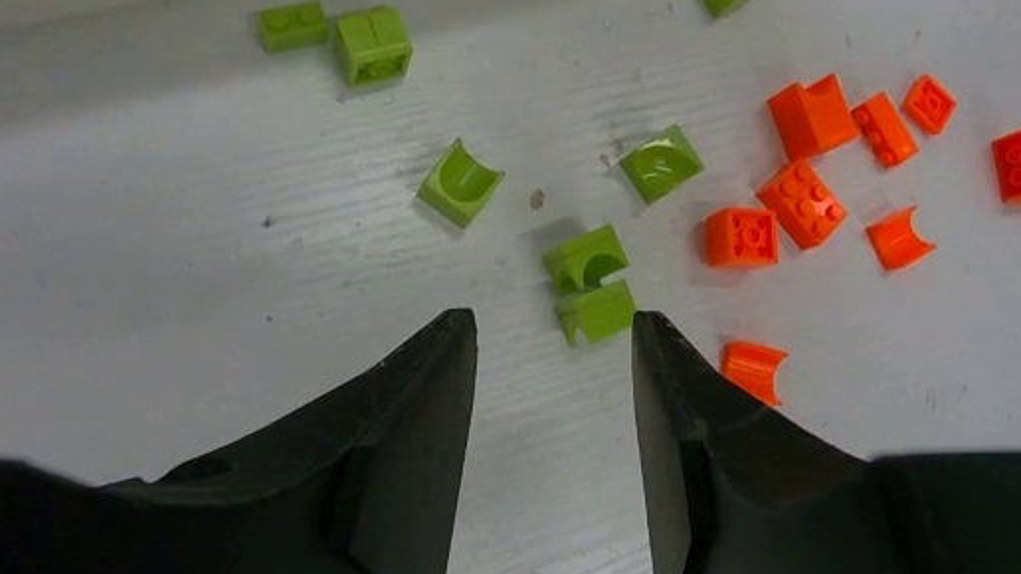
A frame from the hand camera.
Teleop here, how wide is the lime green brick at pixel [600, 311] so I can set the jaws, in m?
0.013 m
Next: overall length of the lime green brick at pixel [600, 311]. Use m.
0.021 m
So how far away from us is the lime green brick at pixel [600, 311] in this picture?
Options: 0.111 m | 0.201 m
0.201 m
